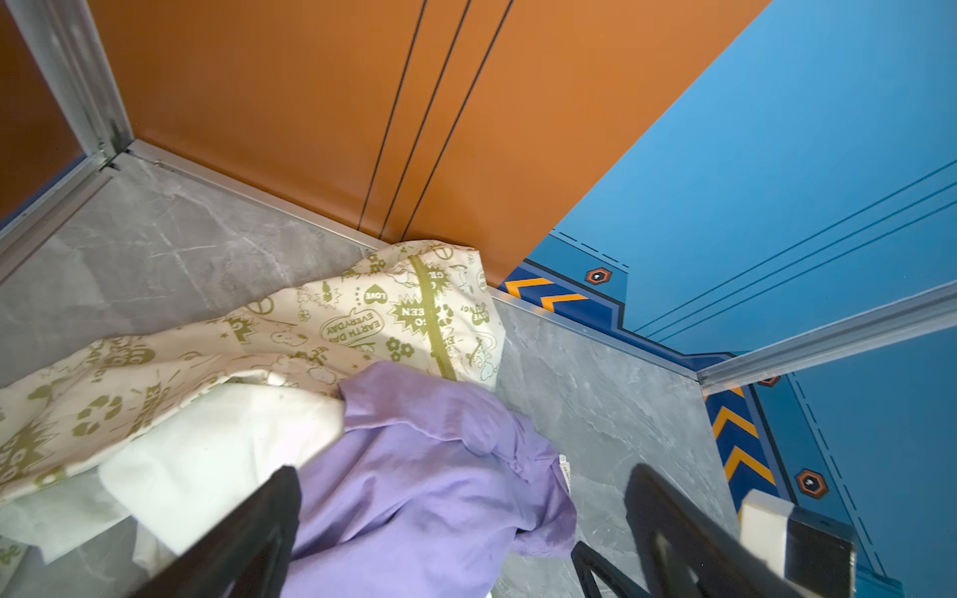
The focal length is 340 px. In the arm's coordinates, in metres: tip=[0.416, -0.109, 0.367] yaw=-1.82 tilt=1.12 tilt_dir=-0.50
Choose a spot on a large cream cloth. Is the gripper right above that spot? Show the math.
Large cream cloth: pixel (406, 308)
Going straight down, the gripper lands at: (340, 517)
Offset right in the image ≈ 0.058 m
Offset up in the image ≈ 0.224 m
Image right, in the arm's axes = (cos(yaw), sin(yaw)) = (cos(-1.82), sin(-1.82)) = (-0.247, -0.969)
Image up, in the arm's axes = (-sin(yaw), cos(yaw)) = (0.969, -0.247)
Move = offset right · image right + offset up · image up = 0.058 · (-0.247, -0.969) + 0.224 · (0.969, -0.247) = (0.203, -0.112) m
New position = tip + move = (0.416, -0.109) + (0.203, -0.112) = (0.619, -0.221) m
Distance to move = √(0.203² + (-0.112)²) = 0.232 m
Lined up (within 0.02 m)? 0.232 ≥ 0.02, so no
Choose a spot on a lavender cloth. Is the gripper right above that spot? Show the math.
Lavender cloth: pixel (436, 487)
Going straight down, the gripper lands at: (340, 517)
Offset right in the image ≈ 0.074 m
Offset up in the image ≈ 0.021 m
Image right, in the arm's axes = (cos(yaw), sin(yaw)) = (cos(-1.82), sin(-1.82)) = (-0.247, -0.969)
Image up, in the arm's axes = (-sin(yaw), cos(yaw)) = (0.969, -0.247)
Move = offset right · image right + offset up · image up = 0.074 · (-0.247, -0.969) + 0.021 · (0.969, -0.247) = (0.002, -0.077) m
New position = tip + move = (0.416, -0.109) + (0.002, -0.077) = (0.418, -0.186) m
Distance to move = √(0.002² + (-0.077)²) = 0.077 m
Lined up (within 0.02 m)? 0.077 ≥ 0.02, so no
